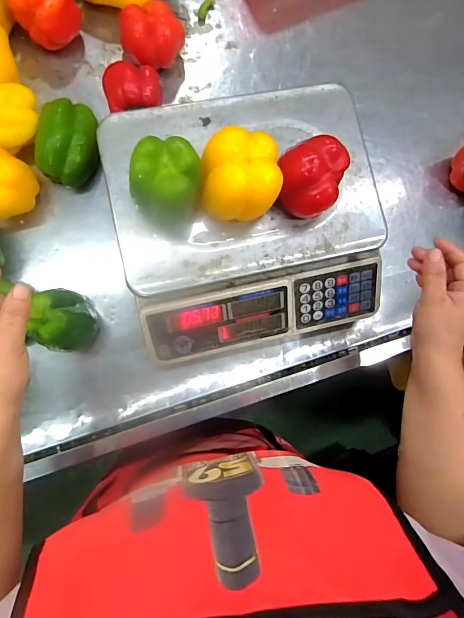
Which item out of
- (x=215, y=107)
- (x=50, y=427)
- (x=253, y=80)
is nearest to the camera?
(x=215, y=107)

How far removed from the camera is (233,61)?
56.1cm

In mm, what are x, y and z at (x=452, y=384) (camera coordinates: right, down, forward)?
(225, 76, 404)

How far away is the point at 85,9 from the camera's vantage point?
54.6cm

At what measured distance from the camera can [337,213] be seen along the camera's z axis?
0.476 m

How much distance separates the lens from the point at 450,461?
40.1 centimetres

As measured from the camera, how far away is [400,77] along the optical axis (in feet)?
1.920

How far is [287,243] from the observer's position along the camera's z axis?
464mm

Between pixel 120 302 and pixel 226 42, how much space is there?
16.66 inches

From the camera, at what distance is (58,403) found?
1.704 ft

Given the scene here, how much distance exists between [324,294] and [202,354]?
0.180m

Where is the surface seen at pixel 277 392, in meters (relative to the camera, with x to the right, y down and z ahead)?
(0.059, 0.110, 0.524)

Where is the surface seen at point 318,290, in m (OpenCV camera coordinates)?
(0.113, -0.026, 0.509)

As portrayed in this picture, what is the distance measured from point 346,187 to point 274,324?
198mm

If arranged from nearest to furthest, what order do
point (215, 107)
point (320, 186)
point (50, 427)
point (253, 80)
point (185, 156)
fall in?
1. point (185, 156)
2. point (320, 186)
3. point (215, 107)
4. point (50, 427)
5. point (253, 80)

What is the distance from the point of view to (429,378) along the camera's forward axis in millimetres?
419

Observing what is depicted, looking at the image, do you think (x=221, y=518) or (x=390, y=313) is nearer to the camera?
(x=221, y=518)

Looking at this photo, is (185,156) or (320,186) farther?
(320,186)

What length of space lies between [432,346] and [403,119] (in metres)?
0.383

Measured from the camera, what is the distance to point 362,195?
1.576 feet

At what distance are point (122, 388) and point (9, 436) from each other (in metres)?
0.220

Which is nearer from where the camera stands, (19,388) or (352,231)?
(19,388)

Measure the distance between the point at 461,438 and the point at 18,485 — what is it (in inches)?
16.54
